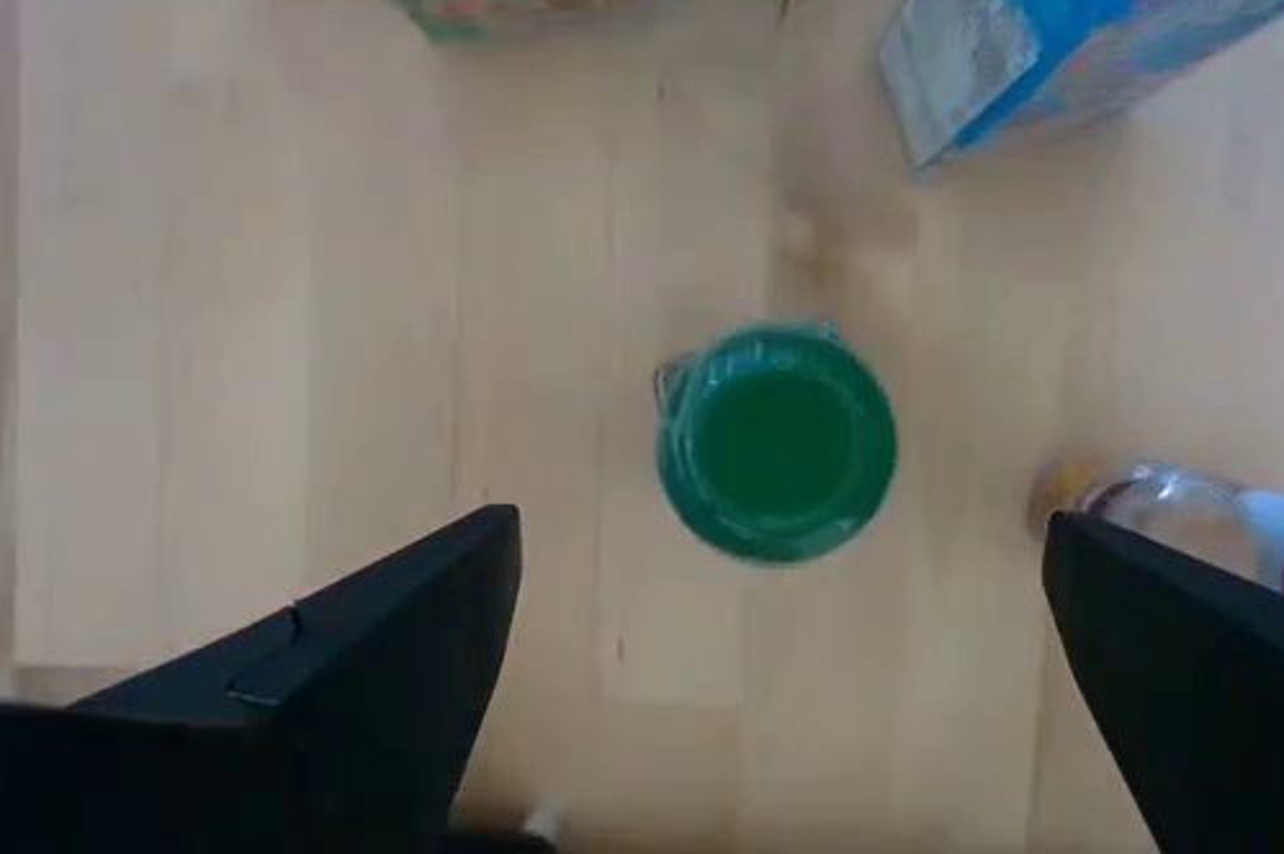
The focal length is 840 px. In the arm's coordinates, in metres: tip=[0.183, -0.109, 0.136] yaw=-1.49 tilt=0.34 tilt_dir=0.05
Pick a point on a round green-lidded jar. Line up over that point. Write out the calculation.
Round green-lidded jar: pixel (778, 420)
Going straight down, the gripper lands at: (756, 502)
Offset right in the image ≈ 0.004 m
Offset up in the image ≈ 0.016 m
Image right, in the arm's axes = (cos(yaw), sin(yaw)) = (cos(-1.49), sin(-1.49)) = (0.081, -0.997)
Image up, in the arm's axes = (-sin(yaw), cos(yaw)) = (0.997, 0.081)
Move = offset right × image right + offset up × image up = 0.004 × (0.081, -0.997) + 0.016 × (0.997, 0.081) = (0.016, -0.003) m
Goal = tip + move = (0.183, -0.109) + (0.016, -0.003) = (0.199, -0.112) m
Length of the move = √(0.016² + (-0.003)²) = 0.016 m
Lined up before moving (within 0.02 m)? 0.016 < 0.02, so yes
